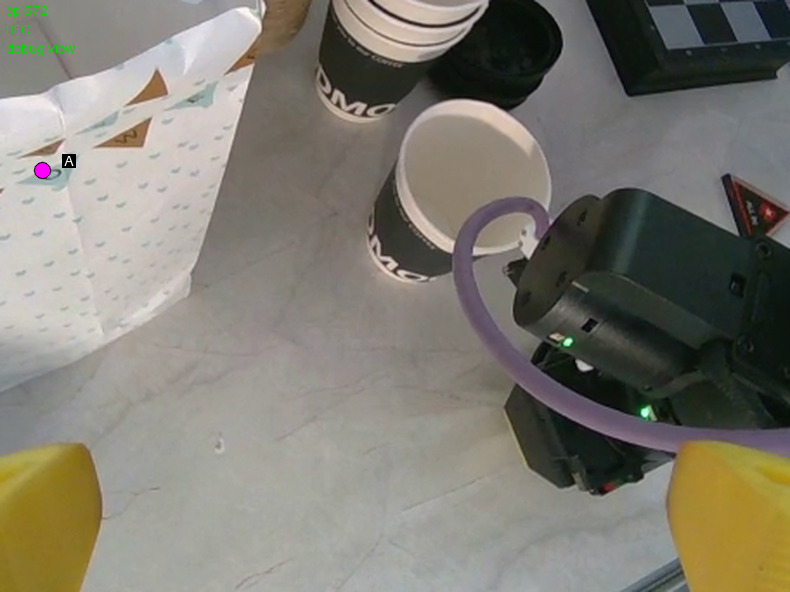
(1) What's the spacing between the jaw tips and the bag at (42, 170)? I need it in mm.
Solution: 135 mm in a straight line.
